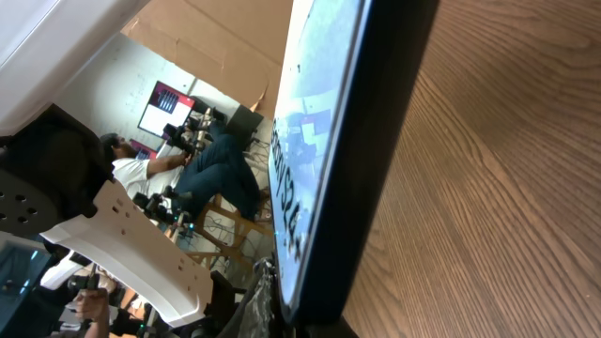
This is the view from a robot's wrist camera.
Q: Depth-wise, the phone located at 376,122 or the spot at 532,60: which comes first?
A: the phone located at 376,122
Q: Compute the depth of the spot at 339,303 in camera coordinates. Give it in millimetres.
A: 63 mm
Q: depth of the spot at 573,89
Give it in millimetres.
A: 269 mm
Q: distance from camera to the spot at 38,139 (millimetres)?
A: 249 mm
